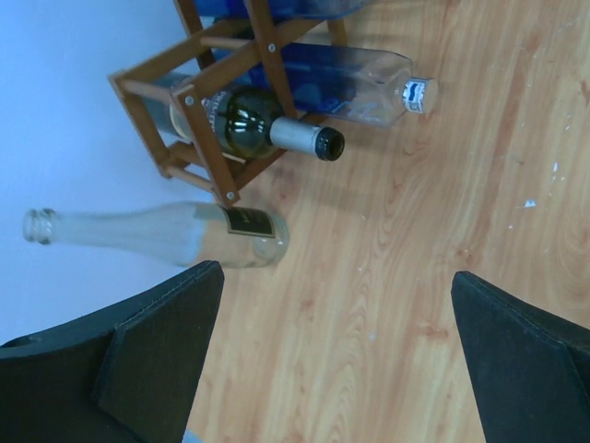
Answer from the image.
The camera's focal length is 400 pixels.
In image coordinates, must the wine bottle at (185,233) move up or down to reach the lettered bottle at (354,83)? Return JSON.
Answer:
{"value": "up"}
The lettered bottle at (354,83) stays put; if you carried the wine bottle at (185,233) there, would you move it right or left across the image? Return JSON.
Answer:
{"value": "right"}
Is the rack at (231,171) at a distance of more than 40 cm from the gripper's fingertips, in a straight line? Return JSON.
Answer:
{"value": false}
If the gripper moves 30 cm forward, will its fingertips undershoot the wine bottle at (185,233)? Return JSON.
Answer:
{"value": false}
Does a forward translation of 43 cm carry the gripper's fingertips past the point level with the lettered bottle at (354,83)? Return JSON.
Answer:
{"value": true}
